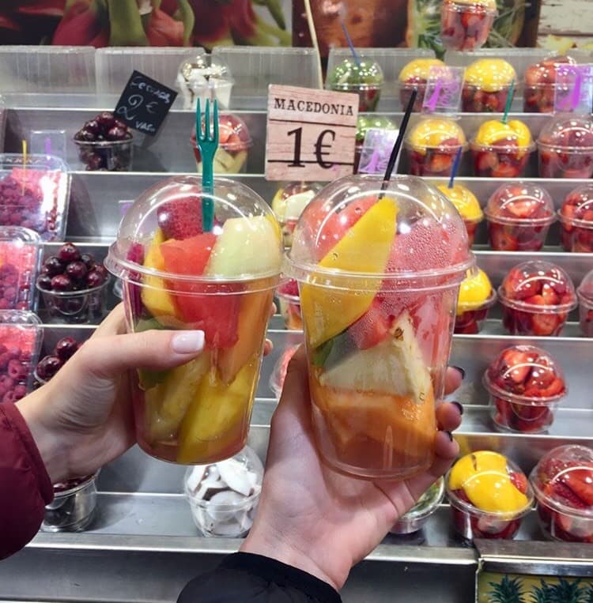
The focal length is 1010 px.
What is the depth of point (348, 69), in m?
1.171
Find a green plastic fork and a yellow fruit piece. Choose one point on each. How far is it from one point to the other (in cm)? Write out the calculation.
Green plastic fork: pixel (206, 160), depth ≈ 55.9 cm
Yellow fruit piece: pixel (351, 260), depth ≈ 55.0 cm
Offset in the image plane ≈ 9.7 cm
Depth offset = 55.9 - 55.0 = 0.9 cm
Straight-line distance = √(offset in the image plane² + depth offset²) = √(9.7² + 0.9²) = 9.7 cm
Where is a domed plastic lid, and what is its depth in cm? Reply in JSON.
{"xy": [379, 235], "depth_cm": 55.0}
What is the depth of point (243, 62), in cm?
123.9
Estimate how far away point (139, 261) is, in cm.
57.5
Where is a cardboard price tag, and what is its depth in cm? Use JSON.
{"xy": [310, 133], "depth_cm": 98.2}
